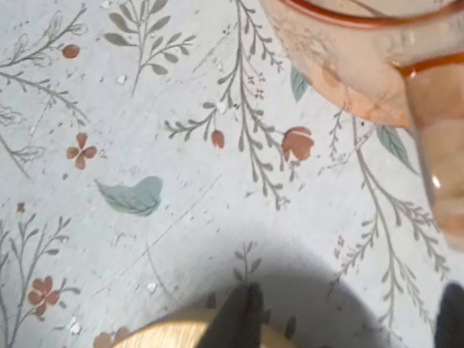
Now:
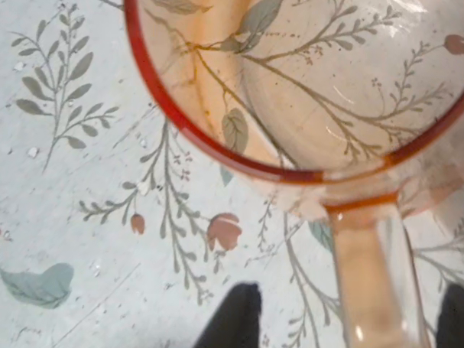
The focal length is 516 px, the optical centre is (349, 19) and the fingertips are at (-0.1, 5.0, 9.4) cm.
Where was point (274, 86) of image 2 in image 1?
[339, 8]
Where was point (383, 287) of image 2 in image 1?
[458, 132]
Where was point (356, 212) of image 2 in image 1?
[432, 70]
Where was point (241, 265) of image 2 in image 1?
[315, 174]
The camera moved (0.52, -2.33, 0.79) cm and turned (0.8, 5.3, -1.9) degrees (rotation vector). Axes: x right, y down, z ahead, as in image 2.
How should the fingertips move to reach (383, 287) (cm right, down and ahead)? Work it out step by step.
In image 1: (458, 132)
Lens distortion: small
Corrected for the turn = (458, 132) rotated by (-0.8, -5.3, 1.9) degrees = (405, 141)
Parallax in y = 141 - 287 = -146 px
Pixels from centre = 141 - 19 = 122 px
Depth = (focal length * move down - pixels from centre * move ahead) / parallax = (516 * (-2.33) - 122 * 0.79) / (-146) = (-1202.28 - 96.38) / (-146) = -1298.66 / (-146) = 8.9 cm
Right of the camera: about 0.6 cm
Down from the camera: about 4.3 cm
Offset = (right, down, depth) - fingertips = (0.6, 4.3, 8.9) - (-0.1, 5.0, 9.4) = (0.7, -0.7, -0.5) cm
If I closed now, would that point be between the fingertips? yes
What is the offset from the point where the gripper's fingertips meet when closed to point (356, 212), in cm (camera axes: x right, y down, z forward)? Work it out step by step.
In image 1: (432, 70)
Lens distortion: small
Corrected for the turn = (432, 70) rotated by (-0.8, -5.3, 1.9) degrees = (382, 79)
Parallax in y = 79 - 212 = -133 px
Pixels from centre = 79 - 19 = 60 px
Depth = (focal length * move down - pixels from centre * move ahead) / parallax = (516 * (-2.33) - 60 * 0.79) / (-133) = (-1202.28 - 47.4) / (-133) = -1249.68 / (-133) = 9.4 cm
Right of the camera: about 0.1 cm
Down from the camera: about 3.3 cm
Offset = (right, down, depth) - fingertips = (0.1, 3.3, 9.4) - (-0.1, 5.0, 9.4) = (0.2, -1.7, 0.0) cm
If I closed now, would that point be between the fingertips? maybe
